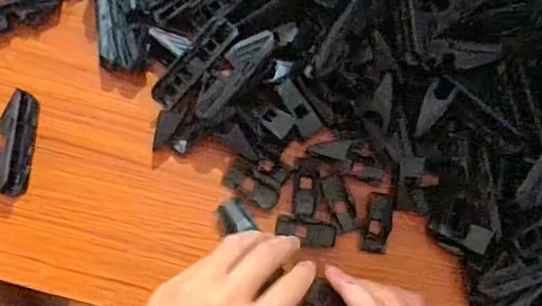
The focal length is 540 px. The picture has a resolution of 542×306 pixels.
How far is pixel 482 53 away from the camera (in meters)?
0.360

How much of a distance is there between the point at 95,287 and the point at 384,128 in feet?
0.733

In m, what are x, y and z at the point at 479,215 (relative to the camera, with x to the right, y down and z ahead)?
(0.137, 0.041, 0.354)

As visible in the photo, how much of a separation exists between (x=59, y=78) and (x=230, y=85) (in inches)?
5.24

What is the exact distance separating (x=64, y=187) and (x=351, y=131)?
20.5 centimetres

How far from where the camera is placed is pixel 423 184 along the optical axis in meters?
0.369

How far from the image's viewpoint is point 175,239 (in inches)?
14.50

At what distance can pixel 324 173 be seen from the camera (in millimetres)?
377

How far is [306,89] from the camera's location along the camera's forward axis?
37.4cm

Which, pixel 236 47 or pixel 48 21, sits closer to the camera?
pixel 236 47

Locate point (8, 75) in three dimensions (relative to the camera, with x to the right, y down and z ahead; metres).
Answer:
(-0.192, -0.056, 0.392)

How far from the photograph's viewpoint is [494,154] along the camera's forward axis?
35.4 centimetres

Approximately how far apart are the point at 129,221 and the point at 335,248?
0.468ft

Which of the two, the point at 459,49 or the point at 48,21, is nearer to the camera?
the point at 459,49

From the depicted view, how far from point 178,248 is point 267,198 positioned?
0.070m

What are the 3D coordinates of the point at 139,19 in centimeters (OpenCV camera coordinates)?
(-9.4, -9.5, 38.5)

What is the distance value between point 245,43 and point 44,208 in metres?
0.180

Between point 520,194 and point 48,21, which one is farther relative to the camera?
point 48,21

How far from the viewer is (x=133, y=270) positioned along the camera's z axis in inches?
14.31

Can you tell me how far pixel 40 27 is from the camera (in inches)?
15.69

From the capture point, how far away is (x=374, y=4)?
36.5 cm
